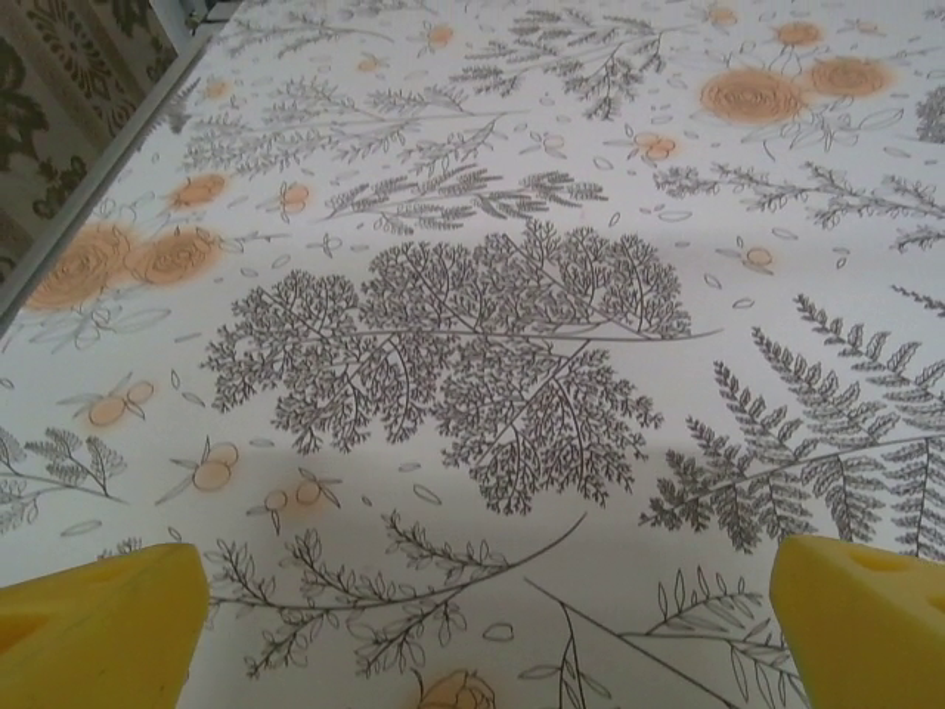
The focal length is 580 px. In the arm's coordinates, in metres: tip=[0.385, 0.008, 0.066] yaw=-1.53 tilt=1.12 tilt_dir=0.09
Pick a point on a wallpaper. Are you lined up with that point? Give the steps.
Wallpaper: at (483, 318)
Going straight down, the gripper lands at: (508, 634)
Offset right in the image ~ -0.005 m
Offset up in the image ~ 0.093 m
Image right, in the arm's axes = (cos(yaw), sin(yaw)) = (cos(-1.53), sin(-1.53)) = (0.041, -0.999)
Image up, in the arm's axes = (-sin(yaw), cos(yaw)) = (0.999, 0.041)
Move = offset right * image right + offset up * image up = -0.005 * (0.041, -0.999) + 0.093 * (0.999, 0.041) = (0.093, 0.009) m
Goal = tip + move = (0.385, 0.008) + (0.093, 0.009) = (0.478, 0.017) m
Distance to move = sqrt(0.093**2 + 0.009**2) = 0.093 m
Lined up (within 0.02 m)? 0.093 >= 0.02, so no
